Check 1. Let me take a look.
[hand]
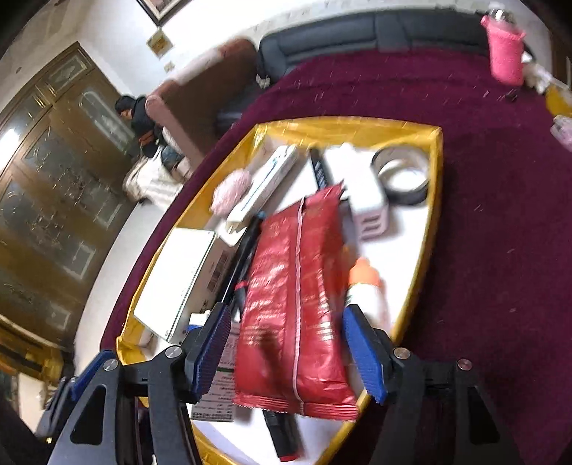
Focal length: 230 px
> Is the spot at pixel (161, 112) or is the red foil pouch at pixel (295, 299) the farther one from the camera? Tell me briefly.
The spot at pixel (161, 112) is the more distant one.
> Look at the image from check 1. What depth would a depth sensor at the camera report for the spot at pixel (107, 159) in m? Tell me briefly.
About 2.11 m from the camera.
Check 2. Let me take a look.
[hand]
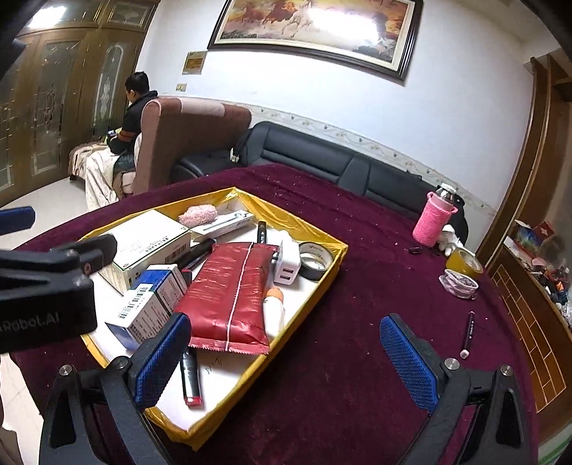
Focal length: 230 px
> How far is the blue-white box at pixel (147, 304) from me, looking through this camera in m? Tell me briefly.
0.14 m or so.
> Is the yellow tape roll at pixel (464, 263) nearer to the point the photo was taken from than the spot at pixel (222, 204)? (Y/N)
N
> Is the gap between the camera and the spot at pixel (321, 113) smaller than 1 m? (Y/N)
N
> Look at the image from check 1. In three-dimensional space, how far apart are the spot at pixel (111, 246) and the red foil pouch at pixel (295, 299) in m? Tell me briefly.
Best guess: 3.07 m.
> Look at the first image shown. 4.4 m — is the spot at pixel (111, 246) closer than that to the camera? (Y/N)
Y
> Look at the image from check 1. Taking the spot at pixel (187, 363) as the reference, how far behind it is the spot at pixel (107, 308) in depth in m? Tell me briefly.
Approximately 1.53 m.
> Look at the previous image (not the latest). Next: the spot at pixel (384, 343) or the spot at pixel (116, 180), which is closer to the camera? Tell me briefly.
That's the spot at pixel (384, 343).
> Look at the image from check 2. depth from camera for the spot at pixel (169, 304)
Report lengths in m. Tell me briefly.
0.16 m, roughly.
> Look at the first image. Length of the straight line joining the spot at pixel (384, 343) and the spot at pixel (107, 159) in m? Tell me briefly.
About 3.22 m.
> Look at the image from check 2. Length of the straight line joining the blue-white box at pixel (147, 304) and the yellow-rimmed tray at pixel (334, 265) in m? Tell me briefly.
Roughly 0.22 m.
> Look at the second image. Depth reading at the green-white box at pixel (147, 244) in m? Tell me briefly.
Roughly 0.20 m.
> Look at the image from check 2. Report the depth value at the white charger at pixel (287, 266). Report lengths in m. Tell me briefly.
It's roughly 0.26 m from the lens.
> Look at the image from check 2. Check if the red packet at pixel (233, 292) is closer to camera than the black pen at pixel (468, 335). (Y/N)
Y
